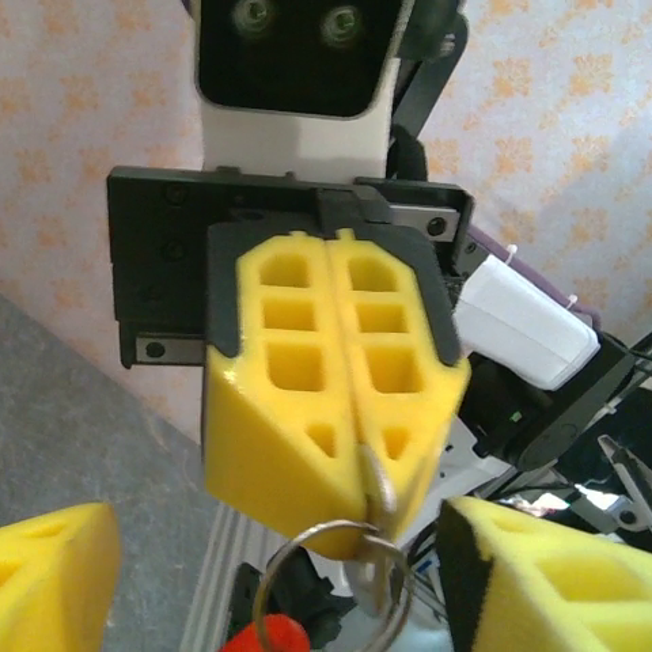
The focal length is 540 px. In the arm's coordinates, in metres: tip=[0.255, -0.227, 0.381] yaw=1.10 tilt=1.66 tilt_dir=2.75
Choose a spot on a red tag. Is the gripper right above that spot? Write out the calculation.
Red tag: pixel (291, 630)
Spot straight below the gripper: (277, 525)
Error right in the picture ≈ 0.008 m
Error up in the picture ≈ -0.013 m
Picture right, in the arm's axes = (cos(yaw), sin(yaw)) = (cos(1.10), sin(1.10)) = (0.454, 0.891)
Picture up, in the arm's axes = (-sin(yaw), cos(yaw)) = (-0.891, 0.454)
Move = error right * picture right + error up * picture up = 0.008 * (0.454, 0.891) + (-0.013) * (-0.891, 0.454) = (0.015, 0.001) m
Goal = tip + move = (0.255, -0.227) + (0.015, 0.001) = (0.270, -0.226) m
Length of the move = sqrt(0.015^2 + 0.001^2) = 0.015 m
Lined up (within 0.02 m)? 0.015 < 0.02, so yes
